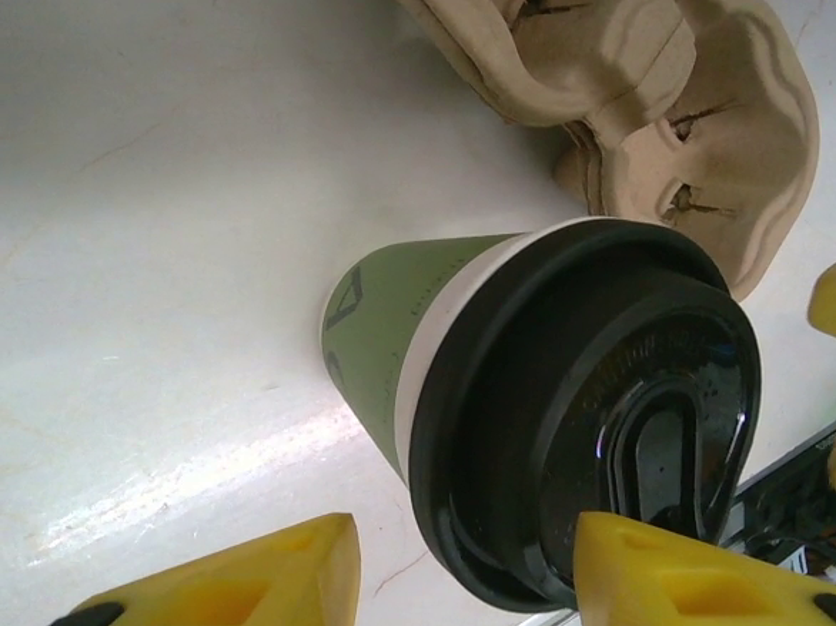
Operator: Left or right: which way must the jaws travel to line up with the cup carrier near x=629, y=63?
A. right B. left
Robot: A.
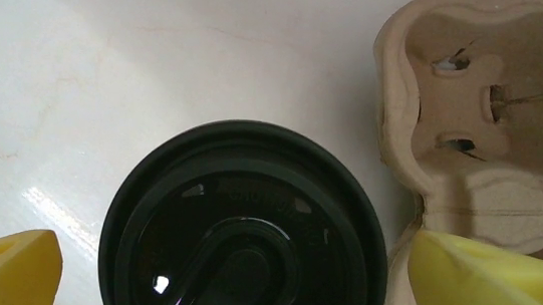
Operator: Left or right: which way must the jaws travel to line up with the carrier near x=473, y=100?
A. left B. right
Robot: B.
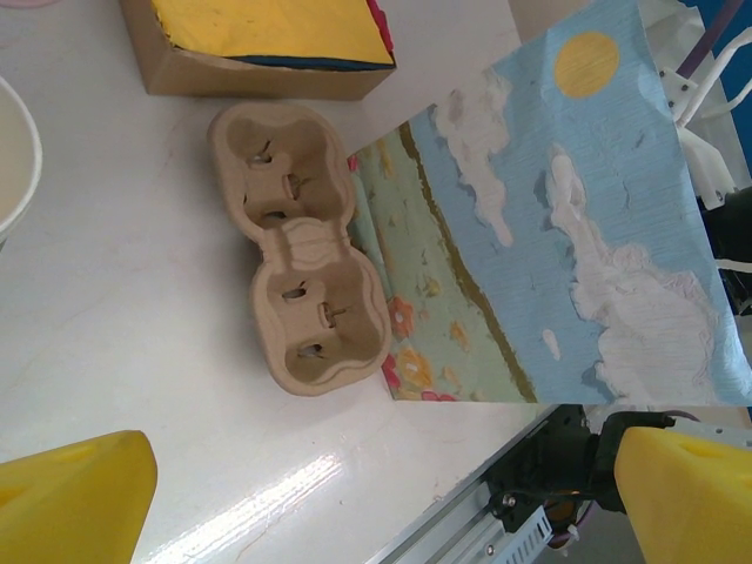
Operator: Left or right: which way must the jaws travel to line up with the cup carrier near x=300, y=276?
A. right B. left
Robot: B.
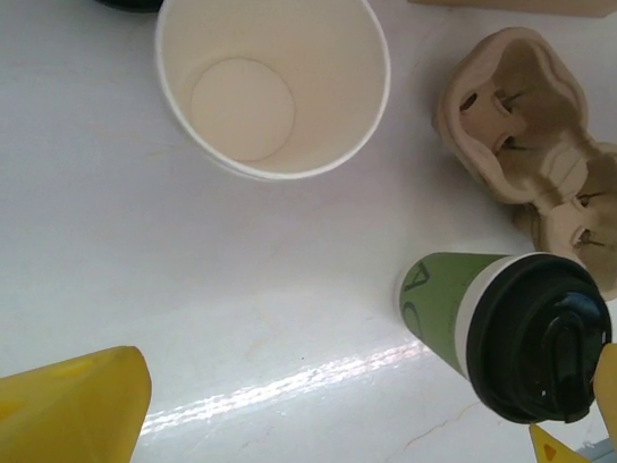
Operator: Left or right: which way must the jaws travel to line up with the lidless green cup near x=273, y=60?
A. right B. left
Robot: B.
